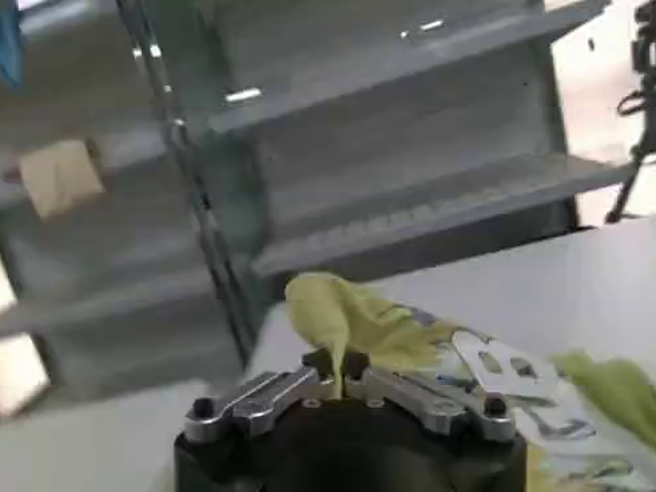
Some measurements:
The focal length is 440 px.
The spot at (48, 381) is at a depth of 163 centimetres.
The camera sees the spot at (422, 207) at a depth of 117 centimetres.
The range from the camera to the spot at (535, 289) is 47 centimetres.
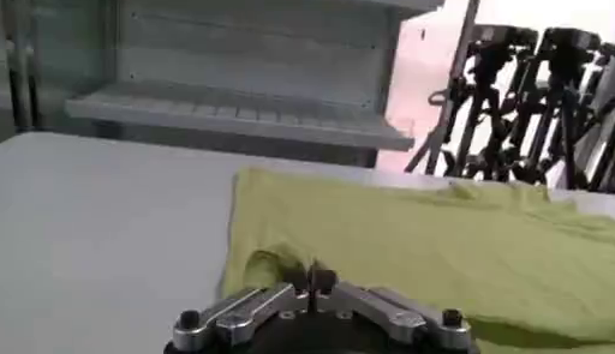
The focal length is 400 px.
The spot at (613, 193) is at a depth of 136 centimetres.
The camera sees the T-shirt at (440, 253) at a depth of 38 centimetres.
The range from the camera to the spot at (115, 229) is 33 centimetres.
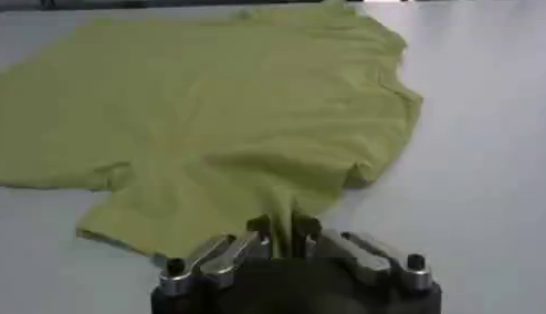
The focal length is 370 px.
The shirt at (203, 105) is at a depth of 37 centimetres.
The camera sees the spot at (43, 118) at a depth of 37 centimetres.
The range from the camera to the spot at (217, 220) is 24 centimetres.
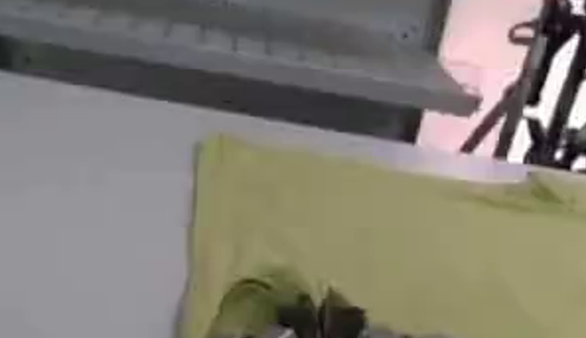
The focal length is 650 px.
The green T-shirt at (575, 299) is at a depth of 41 centimetres.
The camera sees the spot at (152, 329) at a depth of 30 centimetres.
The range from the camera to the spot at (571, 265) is 45 centimetres.
